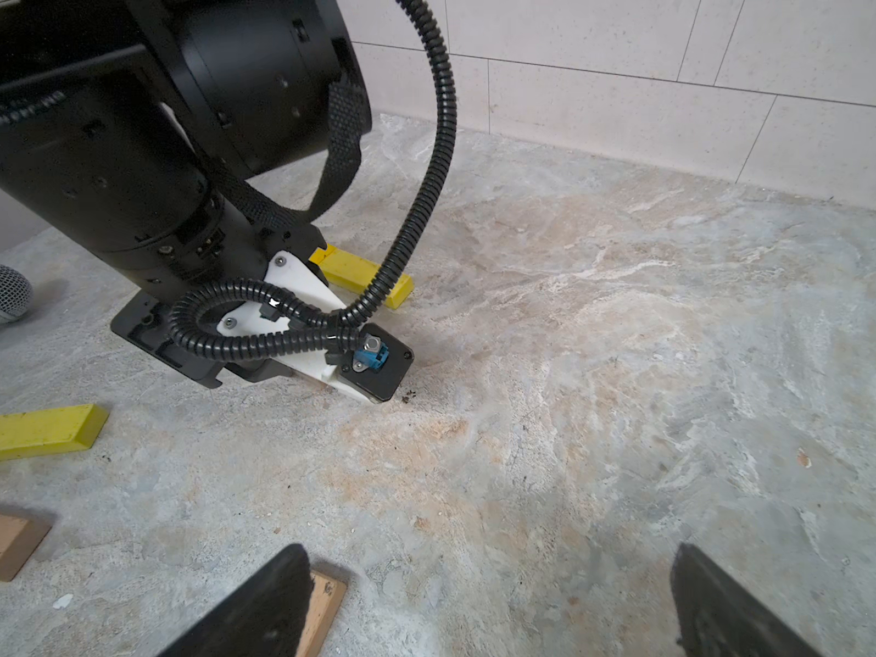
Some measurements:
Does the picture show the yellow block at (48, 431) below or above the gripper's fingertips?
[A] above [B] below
A
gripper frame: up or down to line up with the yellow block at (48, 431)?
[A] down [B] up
A
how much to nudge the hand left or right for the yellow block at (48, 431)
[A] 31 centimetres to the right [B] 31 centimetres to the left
B
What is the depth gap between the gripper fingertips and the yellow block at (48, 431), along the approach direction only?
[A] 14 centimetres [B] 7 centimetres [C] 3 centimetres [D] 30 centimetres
A
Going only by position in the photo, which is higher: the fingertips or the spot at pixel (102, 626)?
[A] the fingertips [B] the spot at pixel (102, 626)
A
